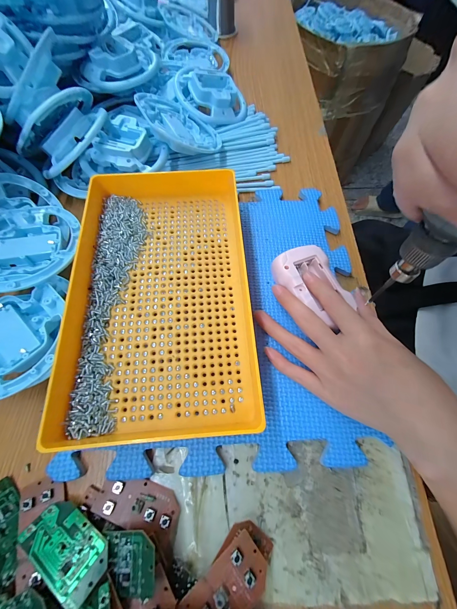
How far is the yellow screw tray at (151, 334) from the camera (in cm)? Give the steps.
Endpoints: (152, 172), (152, 441)
Physical span ≈ 24.7 cm
Span in the image = 441 - 172 = 269 px
Focal length ≈ 220 px
Distance from the camera = focal length · physical span / span in the image = 220 · 24.7 / 269 = 20.2 cm
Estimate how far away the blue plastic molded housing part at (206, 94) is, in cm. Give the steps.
Endpoints: (180, 70), (243, 120)
Physical span ≈ 11.1 cm
Span in the image = √((243 - 180)² + (120 - 70)²) = 80 px
Distance from the camera = focal length · physical span / span in the image = 220 · 11.1 / 80 = 30.5 cm
